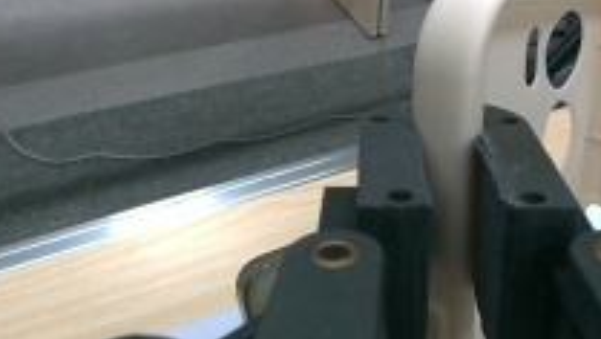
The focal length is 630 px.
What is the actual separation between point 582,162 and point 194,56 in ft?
5.586

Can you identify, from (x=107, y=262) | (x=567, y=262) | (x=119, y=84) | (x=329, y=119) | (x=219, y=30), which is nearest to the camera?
(x=567, y=262)

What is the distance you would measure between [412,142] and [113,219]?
4.383ft

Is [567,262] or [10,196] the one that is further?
[10,196]

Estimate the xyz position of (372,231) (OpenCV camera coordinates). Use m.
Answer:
(0.009, 0.008, 0.080)

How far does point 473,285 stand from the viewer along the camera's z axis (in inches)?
4.00

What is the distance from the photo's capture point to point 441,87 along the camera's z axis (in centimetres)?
9.6

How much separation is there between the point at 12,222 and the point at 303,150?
0.621 m

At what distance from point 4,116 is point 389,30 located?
3.504ft

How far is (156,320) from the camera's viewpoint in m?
0.389

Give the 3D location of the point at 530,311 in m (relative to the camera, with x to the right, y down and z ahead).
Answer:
(0.030, 0.018, 0.079)

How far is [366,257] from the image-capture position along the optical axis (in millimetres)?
72

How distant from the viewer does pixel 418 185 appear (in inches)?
3.26

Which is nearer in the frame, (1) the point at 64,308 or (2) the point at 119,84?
(1) the point at 64,308

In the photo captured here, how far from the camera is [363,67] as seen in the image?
68.51 inches

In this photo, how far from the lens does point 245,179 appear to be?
143.8cm

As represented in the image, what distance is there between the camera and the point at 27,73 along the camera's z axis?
1793 mm
